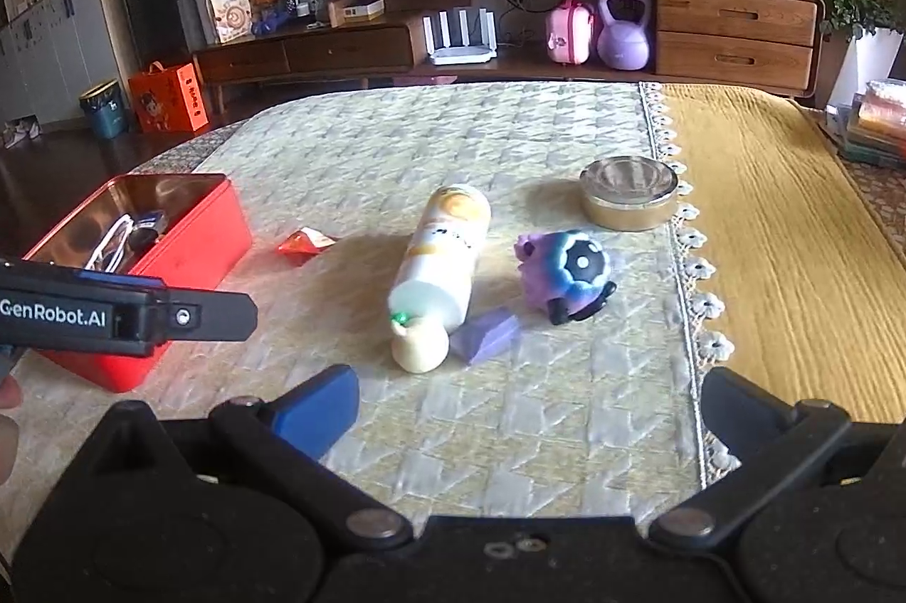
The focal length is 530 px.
1. Dragging the round metal container at pixel <628, 193> to the left in the image: toward the centre or away from the centre?
A: toward the centre
B: away from the centre
A
2. To keep a napkin apart from the round metal container at pixel <628, 193>, which side of the photo, left or right, should it be placed on?
A: left
B: right
A
